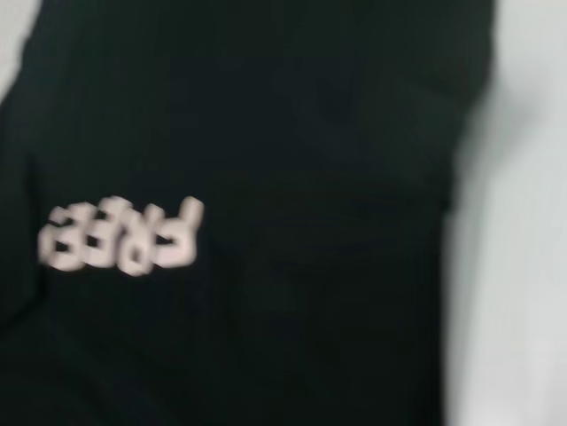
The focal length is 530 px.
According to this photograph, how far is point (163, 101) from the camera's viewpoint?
437 millimetres

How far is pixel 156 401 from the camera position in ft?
1.092

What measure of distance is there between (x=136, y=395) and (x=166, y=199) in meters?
0.135

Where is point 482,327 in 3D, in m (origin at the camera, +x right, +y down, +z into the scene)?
(0.086, 0.050, 0.240)

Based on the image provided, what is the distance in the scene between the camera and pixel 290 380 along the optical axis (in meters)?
0.284

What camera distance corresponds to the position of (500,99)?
0.894ft

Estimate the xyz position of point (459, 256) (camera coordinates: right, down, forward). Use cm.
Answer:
(8.1, 2.0, 25.6)

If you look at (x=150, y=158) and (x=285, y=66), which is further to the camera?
(x=150, y=158)

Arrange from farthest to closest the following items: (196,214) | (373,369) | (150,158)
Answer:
1. (150,158)
2. (196,214)
3. (373,369)

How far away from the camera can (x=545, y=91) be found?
26.2cm

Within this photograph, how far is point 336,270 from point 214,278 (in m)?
0.088

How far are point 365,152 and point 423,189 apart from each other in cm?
4.4

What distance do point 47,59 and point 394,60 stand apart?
16.53 inches

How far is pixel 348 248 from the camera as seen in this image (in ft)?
0.947

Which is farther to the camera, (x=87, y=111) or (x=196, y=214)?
(x=87, y=111)

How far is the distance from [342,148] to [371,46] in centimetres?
6.9

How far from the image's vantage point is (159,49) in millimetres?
467

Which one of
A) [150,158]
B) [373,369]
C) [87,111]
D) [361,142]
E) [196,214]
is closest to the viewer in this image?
[373,369]

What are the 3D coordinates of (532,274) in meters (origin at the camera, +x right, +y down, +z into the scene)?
(0.106, 0.026, 0.236)

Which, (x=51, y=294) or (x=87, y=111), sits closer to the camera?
(x=51, y=294)

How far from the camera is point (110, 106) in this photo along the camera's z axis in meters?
0.478

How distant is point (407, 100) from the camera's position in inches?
11.78

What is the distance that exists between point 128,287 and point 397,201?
0.677 feet
